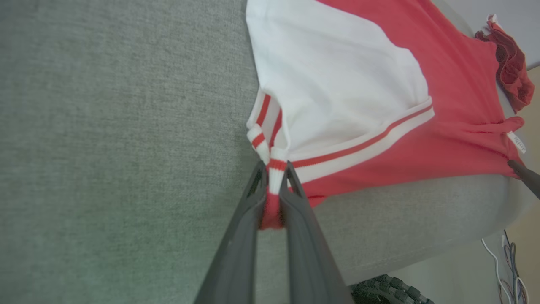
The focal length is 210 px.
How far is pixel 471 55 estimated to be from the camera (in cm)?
25.0

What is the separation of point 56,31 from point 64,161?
0.191ft

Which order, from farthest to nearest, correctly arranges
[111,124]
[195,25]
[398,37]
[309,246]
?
[398,37] → [195,25] → [111,124] → [309,246]

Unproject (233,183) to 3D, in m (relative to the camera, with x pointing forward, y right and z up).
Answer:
(0.109, -0.020, -0.012)

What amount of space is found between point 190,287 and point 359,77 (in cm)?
16.8

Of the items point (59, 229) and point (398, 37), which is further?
point (398, 37)

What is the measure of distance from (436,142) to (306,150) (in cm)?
15.4

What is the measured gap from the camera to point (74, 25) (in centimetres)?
8.6

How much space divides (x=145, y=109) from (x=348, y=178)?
126 mm

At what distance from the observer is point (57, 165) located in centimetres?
7.8

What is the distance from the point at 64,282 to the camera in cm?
7.6

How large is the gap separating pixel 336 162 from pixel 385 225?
0.241 feet

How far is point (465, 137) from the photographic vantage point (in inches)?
8.32

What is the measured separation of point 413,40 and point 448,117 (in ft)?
0.28

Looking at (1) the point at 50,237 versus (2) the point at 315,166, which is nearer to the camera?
(1) the point at 50,237

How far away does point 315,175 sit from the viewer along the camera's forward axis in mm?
128

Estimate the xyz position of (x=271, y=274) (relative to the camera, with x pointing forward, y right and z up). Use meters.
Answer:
(0.120, 0.001, -0.067)

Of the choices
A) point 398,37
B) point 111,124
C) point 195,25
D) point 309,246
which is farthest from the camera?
point 398,37

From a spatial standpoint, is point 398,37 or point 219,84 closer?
point 219,84

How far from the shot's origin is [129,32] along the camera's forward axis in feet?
0.31

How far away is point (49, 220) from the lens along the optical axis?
74mm

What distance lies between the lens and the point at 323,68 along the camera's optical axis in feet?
0.45

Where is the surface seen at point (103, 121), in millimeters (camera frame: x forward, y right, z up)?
(87, -73, 17)
